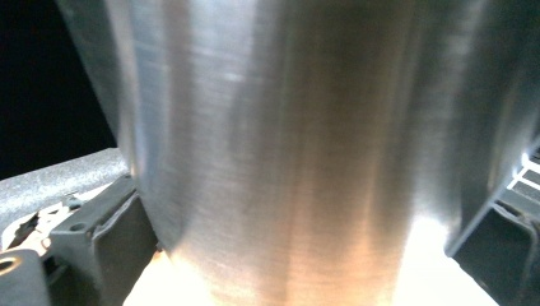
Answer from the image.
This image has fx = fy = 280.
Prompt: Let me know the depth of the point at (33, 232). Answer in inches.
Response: 13.0 inches

